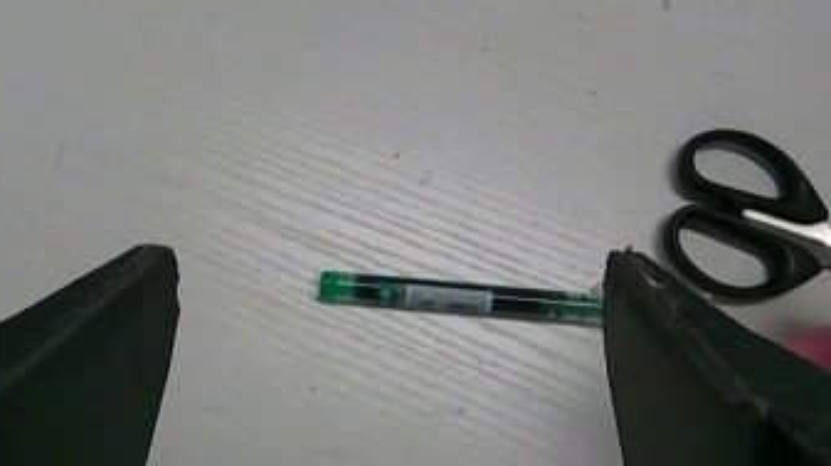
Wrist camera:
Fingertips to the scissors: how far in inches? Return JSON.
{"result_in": 10.1}
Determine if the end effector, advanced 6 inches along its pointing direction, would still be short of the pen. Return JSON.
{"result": false}
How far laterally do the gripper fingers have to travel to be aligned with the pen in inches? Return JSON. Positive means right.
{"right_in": 1.0}
